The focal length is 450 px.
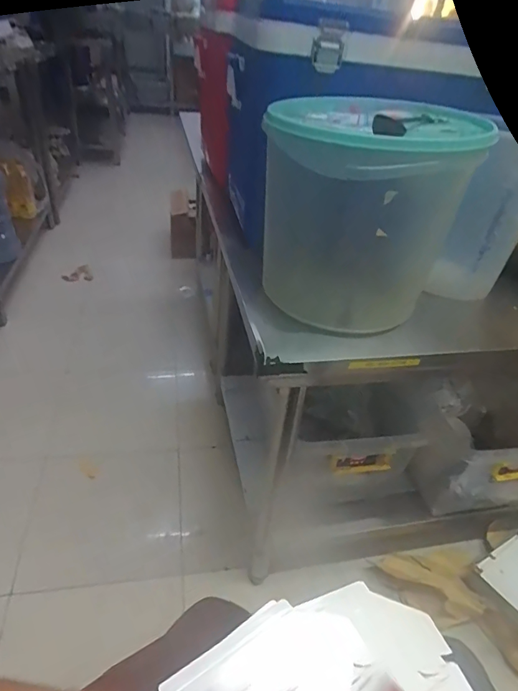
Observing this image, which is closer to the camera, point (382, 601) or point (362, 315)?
point (382, 601)

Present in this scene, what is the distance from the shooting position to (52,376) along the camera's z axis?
5.268 feet

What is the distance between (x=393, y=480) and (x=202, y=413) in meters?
0.707

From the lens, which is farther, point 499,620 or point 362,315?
point 499,620

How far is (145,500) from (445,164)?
1232 mm

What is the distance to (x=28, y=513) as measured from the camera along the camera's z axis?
1.337m

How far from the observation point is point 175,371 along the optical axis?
70.87 inches

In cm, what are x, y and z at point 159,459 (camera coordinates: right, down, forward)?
(-32.0, 36.6, 144.7)

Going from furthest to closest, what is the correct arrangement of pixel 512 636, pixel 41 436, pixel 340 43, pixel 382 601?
pixel 41 436
pixel 512 636
pixel 340 43
pixel 382 601

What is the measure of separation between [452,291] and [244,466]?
0.725m

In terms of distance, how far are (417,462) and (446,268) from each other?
545 millimetres

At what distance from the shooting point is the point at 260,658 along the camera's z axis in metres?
0.503

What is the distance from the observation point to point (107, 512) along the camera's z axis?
4.486ft

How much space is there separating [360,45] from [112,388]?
1285mm

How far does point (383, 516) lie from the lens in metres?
1.157

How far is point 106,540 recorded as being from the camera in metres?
1.307

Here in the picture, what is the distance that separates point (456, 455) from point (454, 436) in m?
0.066

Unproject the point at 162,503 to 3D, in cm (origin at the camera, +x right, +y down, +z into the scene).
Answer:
(-29.1, 48.0, 136.8)

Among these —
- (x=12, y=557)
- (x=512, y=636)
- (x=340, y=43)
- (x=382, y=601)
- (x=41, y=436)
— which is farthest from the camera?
(x=41, y=436)

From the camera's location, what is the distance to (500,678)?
3.393 ft

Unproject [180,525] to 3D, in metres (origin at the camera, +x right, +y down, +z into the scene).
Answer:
(-0.226, 0.519, 1.304)

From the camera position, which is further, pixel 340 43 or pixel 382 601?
pixel 340 43

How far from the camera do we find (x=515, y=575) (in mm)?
1071
